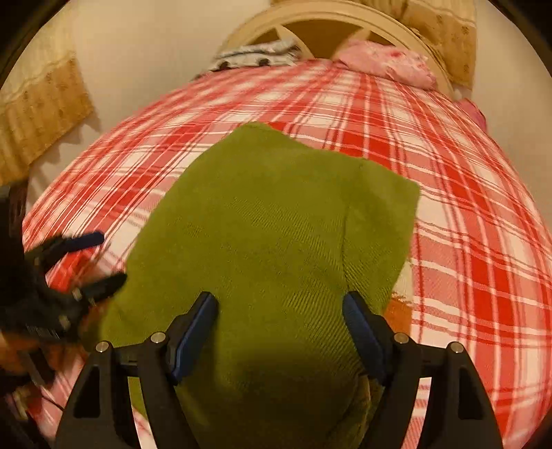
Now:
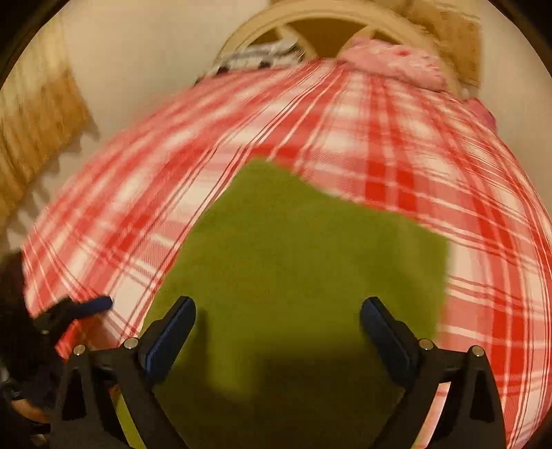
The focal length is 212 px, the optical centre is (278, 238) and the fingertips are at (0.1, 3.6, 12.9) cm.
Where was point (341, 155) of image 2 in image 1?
[324, 129]
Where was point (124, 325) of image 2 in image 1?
[116, 261]
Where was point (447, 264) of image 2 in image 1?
[416, 209]
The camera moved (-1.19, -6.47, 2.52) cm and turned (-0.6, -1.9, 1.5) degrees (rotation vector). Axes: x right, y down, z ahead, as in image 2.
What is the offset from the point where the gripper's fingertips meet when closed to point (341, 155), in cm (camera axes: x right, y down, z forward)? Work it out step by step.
Same point in image 1: (324, 129)
Lens distortion: too large to triangulate
Depth ≈ 28.0 cm
Right of the camera ≈ 9.1 cm
Down from the camera ≈ -11.9 cm
From the fingertips = (right, down, depth) − fingertips = (9.1, -11.9, 28.0) − (0.1, 3.6, 12.9) = (9.0, -15.5, 15.1) cm
If I closed now, would that point be between the fingertips? no
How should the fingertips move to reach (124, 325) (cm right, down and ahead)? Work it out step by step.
Same point in image 1: (116, 261)
Lens distortion: too large to triangulate
Depth ≈ 17.1 cm
Right of the camera ≈ -16.8 cm
Down from the camera ≈ 9.5 cm
From the fingertips = (right, down, depth) − fingertips = (-16.8, 9.5, 17.1) − (0.1, 3.6, 12.9) = (-16.9, 5.9, 4.2) cm
If I closed now, would that point be between the fingertips? no
